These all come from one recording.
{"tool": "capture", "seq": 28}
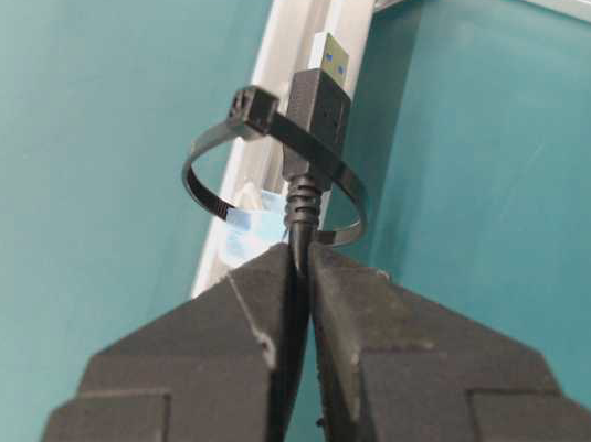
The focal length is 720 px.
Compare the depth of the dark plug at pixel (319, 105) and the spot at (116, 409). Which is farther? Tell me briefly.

The dark plug at pixel (319, 105) lies farther out.

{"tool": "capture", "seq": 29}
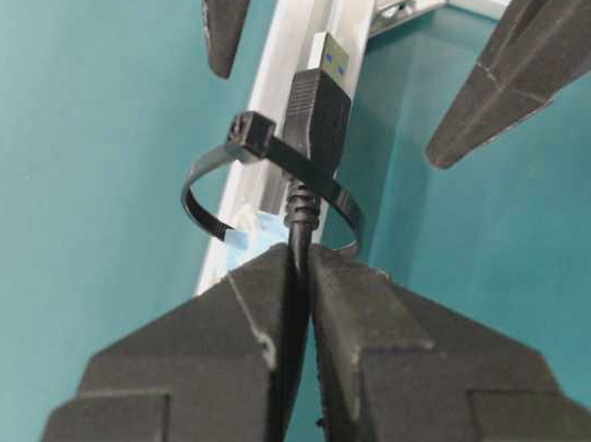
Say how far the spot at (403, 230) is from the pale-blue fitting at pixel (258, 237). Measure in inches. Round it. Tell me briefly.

Roughly 3 inches.

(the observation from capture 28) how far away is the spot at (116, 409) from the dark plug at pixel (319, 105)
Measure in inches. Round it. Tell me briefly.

Close to 4 inches.

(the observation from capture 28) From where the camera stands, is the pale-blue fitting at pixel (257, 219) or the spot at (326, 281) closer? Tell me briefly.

It's the spot at (326, 281).

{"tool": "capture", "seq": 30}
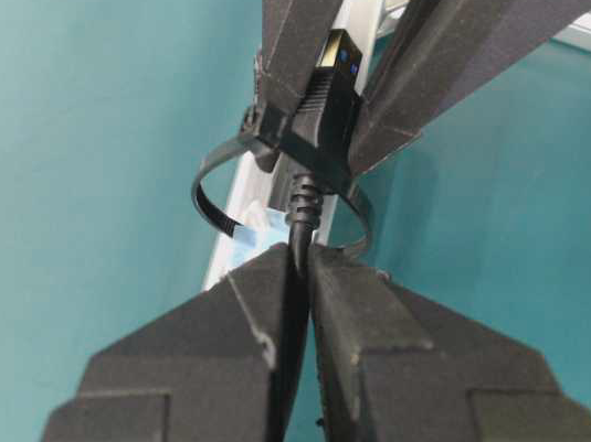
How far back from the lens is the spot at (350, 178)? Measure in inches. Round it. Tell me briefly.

Roughly 7 inches from the viewpoint.

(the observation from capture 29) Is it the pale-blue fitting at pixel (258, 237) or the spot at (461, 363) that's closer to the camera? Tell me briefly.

The spot at (461, 363), by the look of it.

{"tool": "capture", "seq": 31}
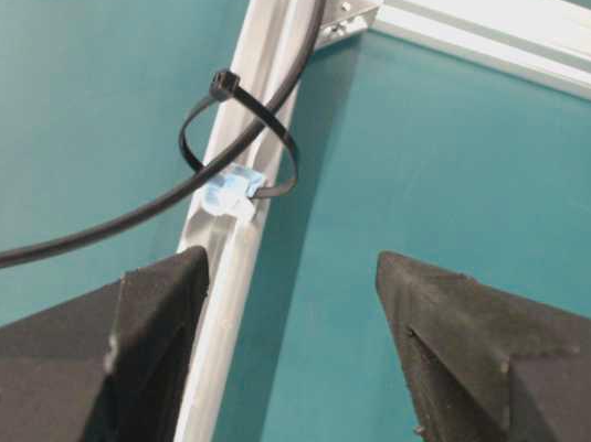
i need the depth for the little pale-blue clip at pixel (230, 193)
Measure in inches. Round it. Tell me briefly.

Its depth is about 11 inches.

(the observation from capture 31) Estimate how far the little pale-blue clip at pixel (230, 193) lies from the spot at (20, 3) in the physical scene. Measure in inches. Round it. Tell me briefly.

Close to 6 inches.

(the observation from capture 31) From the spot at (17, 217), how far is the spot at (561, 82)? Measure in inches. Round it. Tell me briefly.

About 11 inches apart.

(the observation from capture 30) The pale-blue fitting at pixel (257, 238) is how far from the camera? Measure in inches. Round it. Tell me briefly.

I'd estimate 7 inches.

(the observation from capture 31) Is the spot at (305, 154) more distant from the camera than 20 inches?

No.

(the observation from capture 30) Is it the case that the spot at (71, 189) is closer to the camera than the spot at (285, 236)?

No.

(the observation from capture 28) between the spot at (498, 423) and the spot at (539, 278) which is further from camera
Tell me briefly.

Farther: the spot at (539, 278)

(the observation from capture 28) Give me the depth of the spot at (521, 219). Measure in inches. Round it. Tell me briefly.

The camera is 10 inches from the spot at (521, 219).

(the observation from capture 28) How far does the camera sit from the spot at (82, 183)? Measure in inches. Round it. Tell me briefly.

It's about 9 inches away.

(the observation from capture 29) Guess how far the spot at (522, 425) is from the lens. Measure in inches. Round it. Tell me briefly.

3 inches from the camera.

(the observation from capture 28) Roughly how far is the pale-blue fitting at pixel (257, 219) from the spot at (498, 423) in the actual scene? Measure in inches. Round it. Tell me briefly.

5 inches or so.

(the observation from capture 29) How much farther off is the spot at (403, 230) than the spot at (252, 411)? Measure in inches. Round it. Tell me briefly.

The gap is 7 inches.

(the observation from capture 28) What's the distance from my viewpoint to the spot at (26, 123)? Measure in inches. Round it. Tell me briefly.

Depth: 9 inches.

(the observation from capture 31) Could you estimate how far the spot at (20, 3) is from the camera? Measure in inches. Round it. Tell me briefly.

I'd estimate 13 inches.

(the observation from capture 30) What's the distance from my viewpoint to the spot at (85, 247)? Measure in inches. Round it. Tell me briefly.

Close to 8 inches.

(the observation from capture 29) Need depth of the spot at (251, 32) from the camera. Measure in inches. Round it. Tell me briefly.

Maybe 10 inches.

